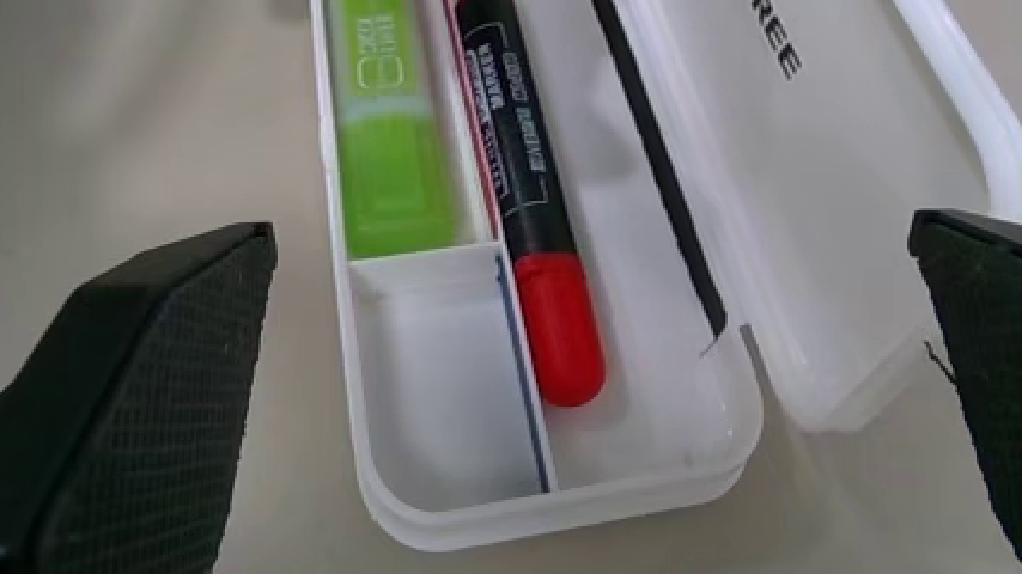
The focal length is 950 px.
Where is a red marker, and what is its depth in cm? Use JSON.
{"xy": [515, 142], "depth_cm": 23.1}
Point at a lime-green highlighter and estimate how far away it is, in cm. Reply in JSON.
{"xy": [398, 194], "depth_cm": 22.3}
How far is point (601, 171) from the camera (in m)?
0.246
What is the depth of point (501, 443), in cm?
20.0
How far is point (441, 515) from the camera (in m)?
0.178
